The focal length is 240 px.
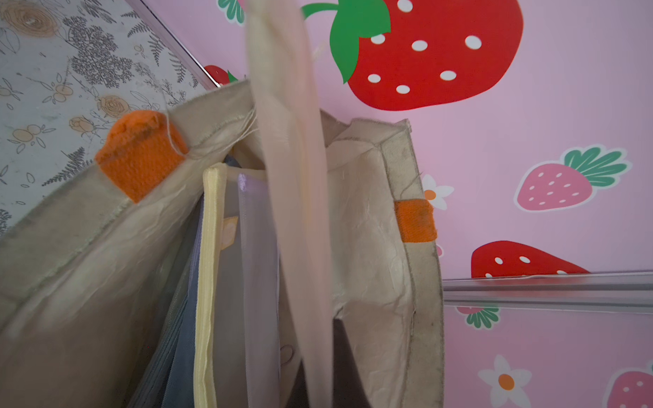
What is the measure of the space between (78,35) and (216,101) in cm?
30.3

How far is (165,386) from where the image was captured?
165 millimetres

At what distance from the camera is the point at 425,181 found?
34.7 cm

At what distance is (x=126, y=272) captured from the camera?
15.5 centimetres

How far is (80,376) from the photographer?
141mm

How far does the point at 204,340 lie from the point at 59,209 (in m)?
0.10

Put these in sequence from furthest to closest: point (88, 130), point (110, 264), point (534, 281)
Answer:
point (534, 281)
point (88, 130)
point (110, 264)

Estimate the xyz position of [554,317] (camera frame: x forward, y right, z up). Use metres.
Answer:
(0.347, 0.331, -0.153)

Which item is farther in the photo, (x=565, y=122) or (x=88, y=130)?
(x=88, y=130)

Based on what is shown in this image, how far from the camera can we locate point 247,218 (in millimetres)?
179

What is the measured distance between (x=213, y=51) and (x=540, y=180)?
18.58 inches

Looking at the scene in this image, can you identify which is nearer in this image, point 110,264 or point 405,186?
point 110,264

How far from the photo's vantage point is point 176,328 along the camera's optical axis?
17.5 centimetres

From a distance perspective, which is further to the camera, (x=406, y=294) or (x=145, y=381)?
(x=406, y=294)

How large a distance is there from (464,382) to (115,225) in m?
0.47

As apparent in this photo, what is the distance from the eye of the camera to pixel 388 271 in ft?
0.82

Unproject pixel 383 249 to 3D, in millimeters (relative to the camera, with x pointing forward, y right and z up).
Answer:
(248, 59, -44)

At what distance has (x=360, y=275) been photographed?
0.27 m

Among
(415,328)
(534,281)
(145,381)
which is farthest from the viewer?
(534,281)

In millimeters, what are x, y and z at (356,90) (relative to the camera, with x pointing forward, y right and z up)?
(305, 39, 137)

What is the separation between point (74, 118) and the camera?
259 millimetres

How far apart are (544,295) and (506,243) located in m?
0.09

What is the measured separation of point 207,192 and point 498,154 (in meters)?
0.31
